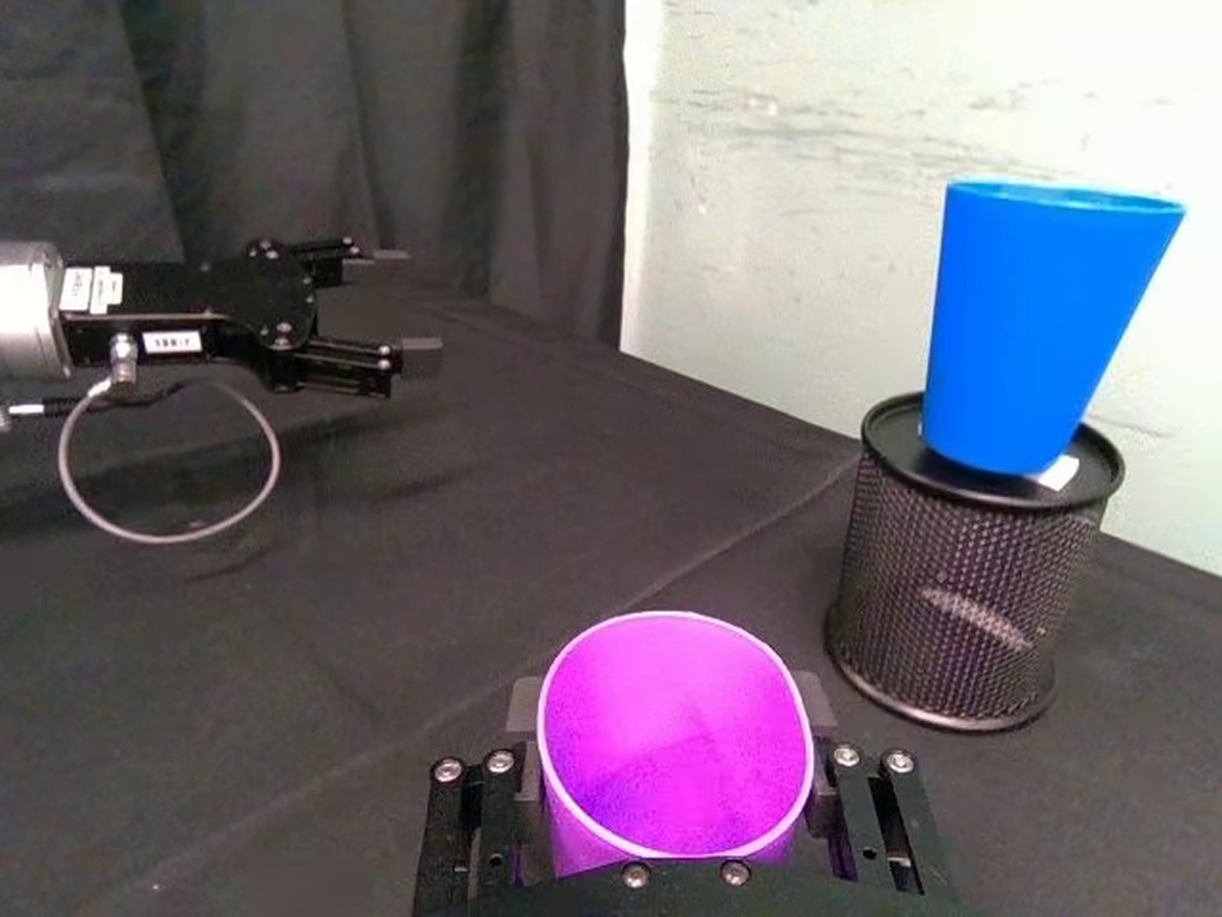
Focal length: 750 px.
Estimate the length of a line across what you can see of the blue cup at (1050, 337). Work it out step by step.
Real size ~ 8.7 cm
Opposite edges: (1036, 473), (1066, 188)
Size in pixels = sqrt((1066 - 1036)**2 + (473 - 188)**2) = 287 px
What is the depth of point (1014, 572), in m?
0.23
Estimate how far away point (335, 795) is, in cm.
23.9
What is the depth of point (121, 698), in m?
0.27
